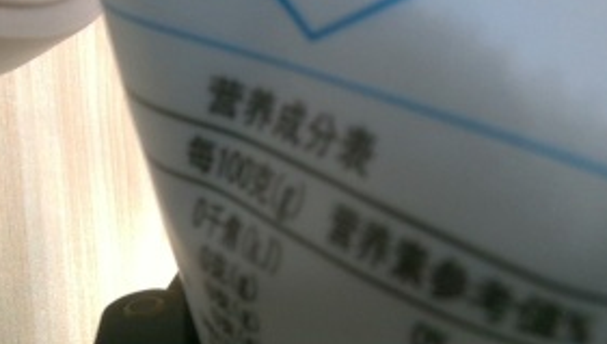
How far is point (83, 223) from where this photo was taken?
6.88 inches

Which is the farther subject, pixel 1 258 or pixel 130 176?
pixel 130 176

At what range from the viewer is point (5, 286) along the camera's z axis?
14.3 cm

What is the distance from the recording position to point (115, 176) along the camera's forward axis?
19.6 centimetres

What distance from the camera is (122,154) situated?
8.01 inches

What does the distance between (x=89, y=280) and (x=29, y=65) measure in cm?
8.0

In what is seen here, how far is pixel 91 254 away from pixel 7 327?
0.038 metres

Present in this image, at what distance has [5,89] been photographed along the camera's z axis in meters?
0.166

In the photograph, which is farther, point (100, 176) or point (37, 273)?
point (100, 176)

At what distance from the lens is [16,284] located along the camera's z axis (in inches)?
5.76

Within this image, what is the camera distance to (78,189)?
17.8cm

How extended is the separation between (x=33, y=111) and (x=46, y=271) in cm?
5.7

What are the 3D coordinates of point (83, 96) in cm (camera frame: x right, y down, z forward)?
(-8.8, -3.0, 19.6)

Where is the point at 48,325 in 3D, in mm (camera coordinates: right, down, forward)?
(-80, 48, 150)

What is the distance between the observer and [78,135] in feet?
0.612

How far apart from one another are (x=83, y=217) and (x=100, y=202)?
11mm

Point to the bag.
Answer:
(484, 180)
